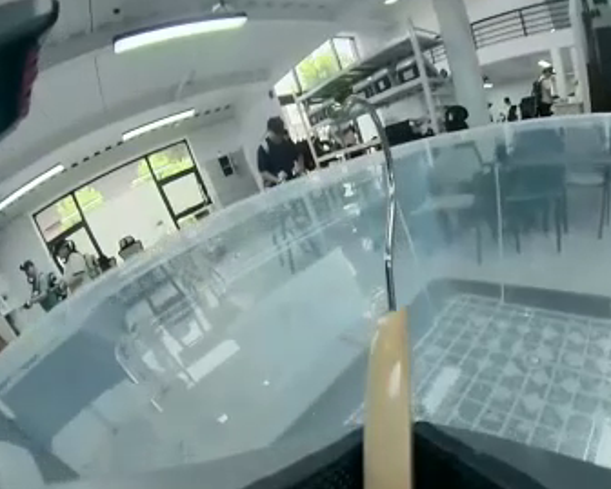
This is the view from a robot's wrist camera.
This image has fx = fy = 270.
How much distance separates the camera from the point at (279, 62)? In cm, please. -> 421.1 centimetres
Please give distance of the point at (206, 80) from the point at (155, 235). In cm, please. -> 309.9 centimetres
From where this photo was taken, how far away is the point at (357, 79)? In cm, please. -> 303.1 centimetres
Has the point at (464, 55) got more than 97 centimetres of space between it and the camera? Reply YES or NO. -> YES
